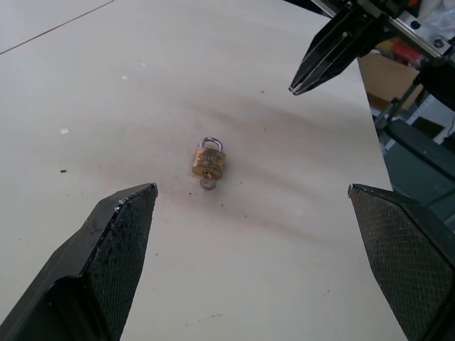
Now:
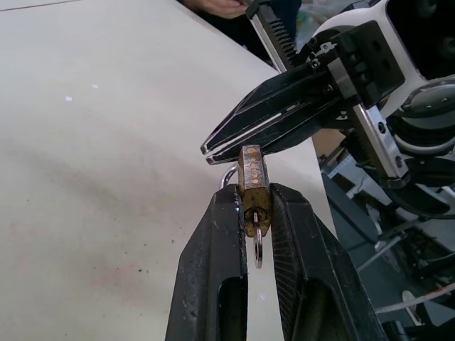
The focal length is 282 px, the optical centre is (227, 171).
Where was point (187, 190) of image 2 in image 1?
[228, 135]
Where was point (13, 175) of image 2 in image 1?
[95, 135]
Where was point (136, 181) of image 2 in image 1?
[184, 131]
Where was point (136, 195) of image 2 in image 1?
[184, 142]
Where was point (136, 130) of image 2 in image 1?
[181, 93]
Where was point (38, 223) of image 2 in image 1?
[115, 165]
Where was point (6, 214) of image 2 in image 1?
[94, 160]
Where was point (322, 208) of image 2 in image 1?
[372, 141]
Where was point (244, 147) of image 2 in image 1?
moved
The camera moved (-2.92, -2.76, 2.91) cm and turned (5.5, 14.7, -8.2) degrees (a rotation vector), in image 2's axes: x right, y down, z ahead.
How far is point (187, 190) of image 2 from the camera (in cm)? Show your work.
Same point in image 1: (228, 135)
Lens distortion: small
Without the rotation = (228, 135) rotated by (-5.5, -14.7, 8.2) degrees = (158, 157)
Disparity in y = 157 - 190 = -33 px
Pixels from centre = 157 - 171 = -14 px
Depth = (focal length * move down - pixels from centre * move ahead) / disparity = (282 * (-2.76) - (-14) * 2.91) / (-33) = (-778.32 - (-40.74)) / (-33) = -737.58 / (-33) = 22.4 cm
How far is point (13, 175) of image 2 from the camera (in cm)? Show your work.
Same point in image 1: (95, 135)
Lens distortion: small
Without the rotation = (95, 135) rotated by (-5.5, -14.7, 8.2) degrees = (1, 131)
Disparity in y = 131 - 175 = -44 px
Pixels from centre = 131 - 171 = -40 px
Depth = (focal length * move down - pixels from centre * move ahead) / disparity = (282 * (-2.76) - (-40) * 2.91) / (-44) = (-778.32 - (-116.4)) / (-44) = -661.92 / (-44) = 15.0 cm
